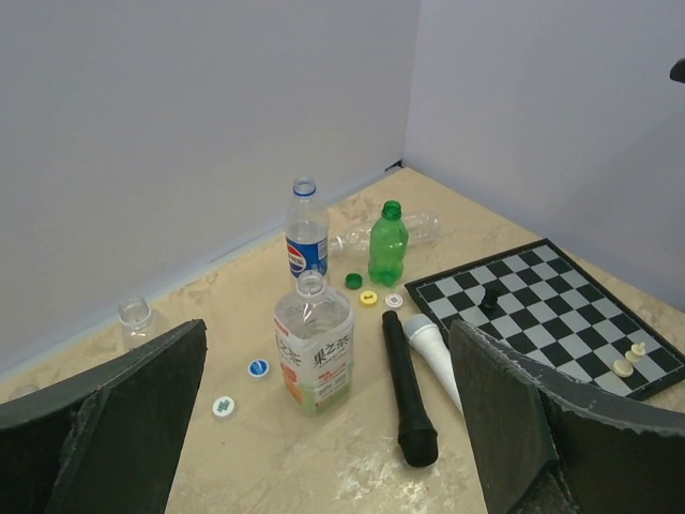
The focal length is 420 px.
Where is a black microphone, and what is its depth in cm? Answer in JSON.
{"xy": [417, 436], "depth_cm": 49.6}
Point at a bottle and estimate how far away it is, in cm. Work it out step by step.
Position in the image: (313, 316)
Endpoints: (276, 342), (352, 342)
Size in pixels = 352 - 276 = 76 px
True size ~ 8.8 cm
Depth = focal length * true size / size in pixels = 420 * 8.8 / 76 = 48.6 cm
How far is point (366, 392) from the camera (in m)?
0.586
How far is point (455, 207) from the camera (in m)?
0.907
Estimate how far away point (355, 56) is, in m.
0.782
